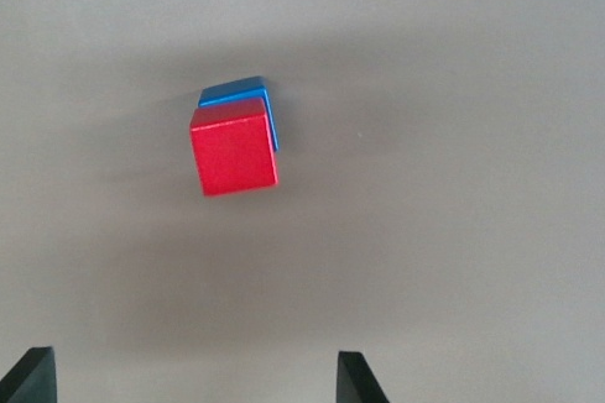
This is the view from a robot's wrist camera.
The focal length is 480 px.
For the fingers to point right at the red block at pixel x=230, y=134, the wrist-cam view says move up.
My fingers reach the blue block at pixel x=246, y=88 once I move 0.023 m to the right, 0.109 m up and 0.199 m forward.
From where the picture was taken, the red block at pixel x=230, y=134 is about 0.299 m away.
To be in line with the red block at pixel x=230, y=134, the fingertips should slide 0.011 m to the right.
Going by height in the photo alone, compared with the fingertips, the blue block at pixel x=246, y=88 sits higher.
